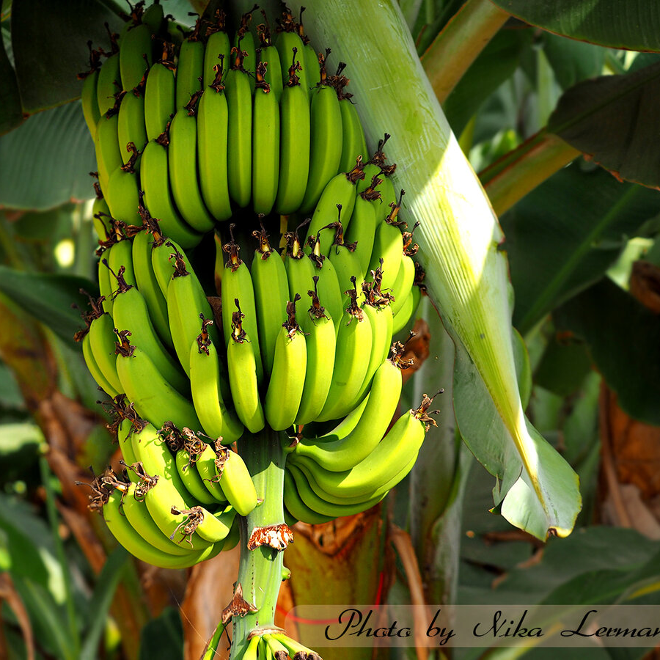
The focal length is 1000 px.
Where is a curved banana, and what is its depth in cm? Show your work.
Pixel: (215, 144)
Opposite edges: (213, 34), (218, 219)
Size in the image = sqrt((218 - 213)^2 + (219 - 34)^2) = 185 px
Real size: about 18.8 cm
Distance from the camera = focal length * real size / size in the image = 1000 * 18.8 / 185 = 101.6 cm
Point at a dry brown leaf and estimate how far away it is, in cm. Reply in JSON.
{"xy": [657, 289], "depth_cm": 168.3}
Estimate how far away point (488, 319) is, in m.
1.007
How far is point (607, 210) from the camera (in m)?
1.545
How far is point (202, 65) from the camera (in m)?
1.058
